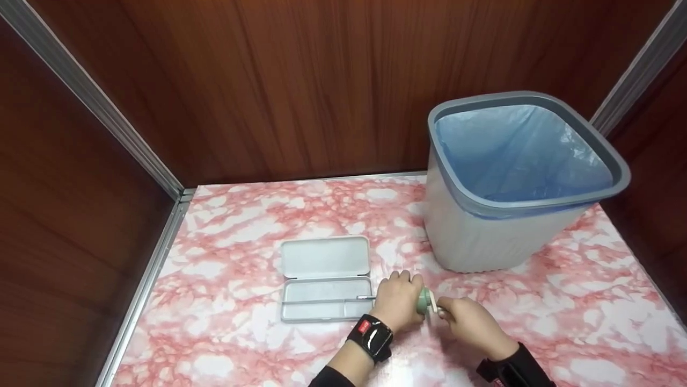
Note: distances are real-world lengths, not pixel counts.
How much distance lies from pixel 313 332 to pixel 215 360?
0.206 m

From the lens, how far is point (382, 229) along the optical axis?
72.3 cm

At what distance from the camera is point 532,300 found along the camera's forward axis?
582 millimetres

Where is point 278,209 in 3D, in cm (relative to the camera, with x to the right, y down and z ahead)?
(-16.9, 3.8, 79.8)

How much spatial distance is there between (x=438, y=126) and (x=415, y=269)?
320mm

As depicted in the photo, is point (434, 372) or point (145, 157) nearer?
point (434, 372)

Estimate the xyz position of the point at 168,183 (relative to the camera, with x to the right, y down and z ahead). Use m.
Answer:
(-0.523, -0.040, 0.870)

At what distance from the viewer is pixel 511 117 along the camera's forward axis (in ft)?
1.759

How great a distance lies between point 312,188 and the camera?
82.8 centimetres

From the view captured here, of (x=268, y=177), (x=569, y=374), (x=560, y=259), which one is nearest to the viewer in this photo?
(x=569, y=374)

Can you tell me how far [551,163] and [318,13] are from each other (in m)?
0.508

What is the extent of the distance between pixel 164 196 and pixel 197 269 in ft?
1.049

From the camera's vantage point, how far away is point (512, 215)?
41.1 centimetres

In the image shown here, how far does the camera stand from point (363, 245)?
0.639 meters

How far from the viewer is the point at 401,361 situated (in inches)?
21.29

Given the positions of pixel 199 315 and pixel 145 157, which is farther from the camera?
pixel 145 157

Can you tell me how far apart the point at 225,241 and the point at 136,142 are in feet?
1.147

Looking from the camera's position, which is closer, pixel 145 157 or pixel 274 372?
pixel 274 372

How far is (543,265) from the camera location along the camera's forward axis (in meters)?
0.623

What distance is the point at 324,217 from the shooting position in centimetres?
76.2

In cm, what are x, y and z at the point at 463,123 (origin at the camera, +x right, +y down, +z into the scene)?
(23.8, -13.7, 53.4)

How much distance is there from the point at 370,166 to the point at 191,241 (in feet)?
1.787

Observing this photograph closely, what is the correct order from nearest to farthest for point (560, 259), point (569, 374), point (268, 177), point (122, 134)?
point (569, 374), point (560, 259), point (122, 134), point (268, 177)
